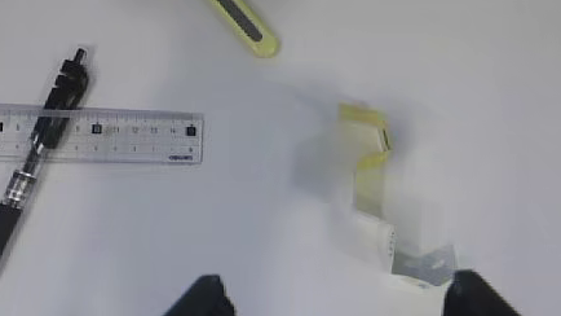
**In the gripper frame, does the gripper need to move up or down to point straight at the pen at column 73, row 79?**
down

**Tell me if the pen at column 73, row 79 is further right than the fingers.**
no

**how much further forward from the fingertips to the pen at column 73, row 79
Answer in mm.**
roughly 244 millimetres

